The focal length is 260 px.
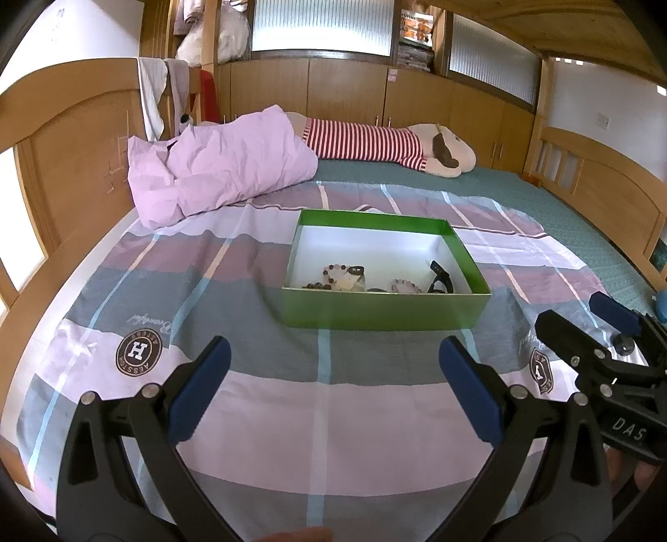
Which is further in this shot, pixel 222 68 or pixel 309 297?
pixel 222 68

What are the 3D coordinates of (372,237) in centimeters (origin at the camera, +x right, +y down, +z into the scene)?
(7.0, -5.0, 46.5)

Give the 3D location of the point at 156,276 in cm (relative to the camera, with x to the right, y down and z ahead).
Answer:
(-31.4, 2.1, 37.4)

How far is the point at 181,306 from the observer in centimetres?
30.7

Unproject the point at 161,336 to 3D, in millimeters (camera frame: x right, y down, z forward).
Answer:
(-237, 98, 284)

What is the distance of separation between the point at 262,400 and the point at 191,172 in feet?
1.854

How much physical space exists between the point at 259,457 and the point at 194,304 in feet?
0.767

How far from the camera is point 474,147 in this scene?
1209 millimetres

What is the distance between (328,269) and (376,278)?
0.079 metres

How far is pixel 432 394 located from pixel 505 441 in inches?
9.72

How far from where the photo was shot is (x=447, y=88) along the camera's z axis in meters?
1.008

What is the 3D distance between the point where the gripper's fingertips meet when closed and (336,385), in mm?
166

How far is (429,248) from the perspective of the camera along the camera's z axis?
1.554 ft

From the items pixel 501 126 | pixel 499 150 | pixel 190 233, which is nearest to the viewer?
pixel 190 233

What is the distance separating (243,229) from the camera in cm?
50.4

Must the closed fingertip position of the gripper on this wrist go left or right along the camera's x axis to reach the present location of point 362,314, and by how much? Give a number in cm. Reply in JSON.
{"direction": "right", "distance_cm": 3.5}

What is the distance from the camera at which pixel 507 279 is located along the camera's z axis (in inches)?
16.95

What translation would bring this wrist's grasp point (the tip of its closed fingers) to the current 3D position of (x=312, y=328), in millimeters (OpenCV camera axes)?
(-28, 49, 197)

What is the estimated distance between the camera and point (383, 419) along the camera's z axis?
0.232 meters

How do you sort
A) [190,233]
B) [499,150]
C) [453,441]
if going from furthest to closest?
[499,150]
[190,233]
[453,441]

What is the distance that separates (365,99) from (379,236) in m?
0.956

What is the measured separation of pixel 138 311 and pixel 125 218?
351 millimetres

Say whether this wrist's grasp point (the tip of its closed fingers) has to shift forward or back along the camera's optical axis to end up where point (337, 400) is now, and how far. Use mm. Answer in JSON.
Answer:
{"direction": "forward", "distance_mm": 118}

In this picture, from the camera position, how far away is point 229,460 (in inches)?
7.07

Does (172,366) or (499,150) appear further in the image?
(499,150)

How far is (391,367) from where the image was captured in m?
0.285

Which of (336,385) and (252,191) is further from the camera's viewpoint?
(252,191)
